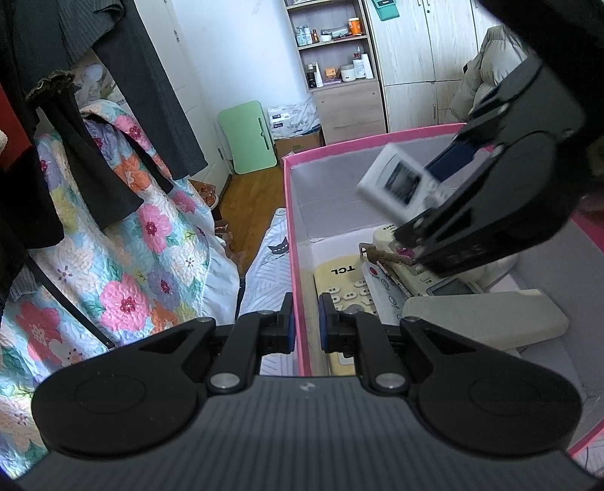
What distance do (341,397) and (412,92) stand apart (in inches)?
77.49

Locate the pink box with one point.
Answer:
(295, 242)

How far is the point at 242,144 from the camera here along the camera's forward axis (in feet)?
7.247

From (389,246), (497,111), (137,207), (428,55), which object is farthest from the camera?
(428,55)

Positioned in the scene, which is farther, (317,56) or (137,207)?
(317,56)

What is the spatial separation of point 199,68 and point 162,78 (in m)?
1.488

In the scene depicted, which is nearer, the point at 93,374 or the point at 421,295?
the point at 93,374

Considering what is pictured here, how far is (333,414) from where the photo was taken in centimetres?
4.9

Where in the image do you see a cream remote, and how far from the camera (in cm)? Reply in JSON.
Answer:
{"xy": [340, 287], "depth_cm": 24.5}

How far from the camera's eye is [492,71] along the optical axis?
70.3 cm

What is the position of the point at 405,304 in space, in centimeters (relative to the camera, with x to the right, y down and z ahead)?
(7.3, 5.3, 19.5)

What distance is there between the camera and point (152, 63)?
1.959 feet

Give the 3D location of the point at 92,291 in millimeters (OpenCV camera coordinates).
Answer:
(-500, 135, 511)

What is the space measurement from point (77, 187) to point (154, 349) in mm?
761

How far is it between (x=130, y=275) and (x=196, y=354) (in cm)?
70.8

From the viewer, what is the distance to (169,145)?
0.733m

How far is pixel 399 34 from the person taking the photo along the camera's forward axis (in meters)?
1.375

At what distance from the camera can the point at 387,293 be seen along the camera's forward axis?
0.719 feet

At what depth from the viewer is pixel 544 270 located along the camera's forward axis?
0.574 ft

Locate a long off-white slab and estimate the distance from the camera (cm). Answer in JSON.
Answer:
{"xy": [483, 314], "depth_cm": 16.9}

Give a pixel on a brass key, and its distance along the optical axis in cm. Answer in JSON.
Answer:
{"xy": [381, 256], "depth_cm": 24.8}
